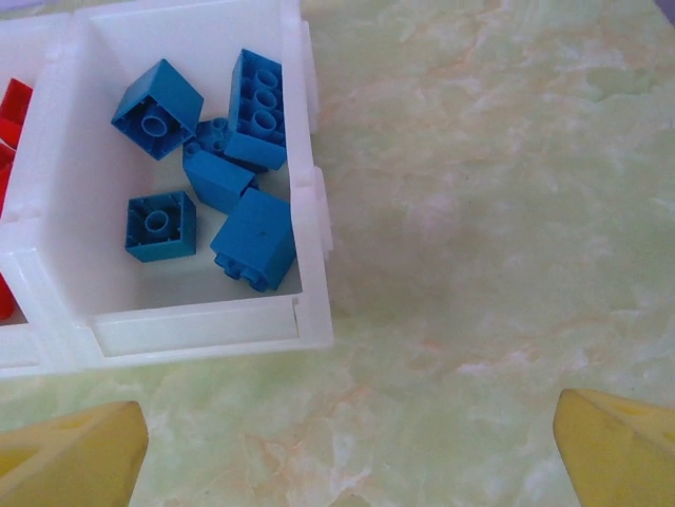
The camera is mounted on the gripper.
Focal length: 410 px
How wide is the blue lego near (158,113) where the fingers would close on it? -> Roughly 4.7 centimeters
i need the depth for the red lego near (17,95) -> Roughly 22.9 centimeters
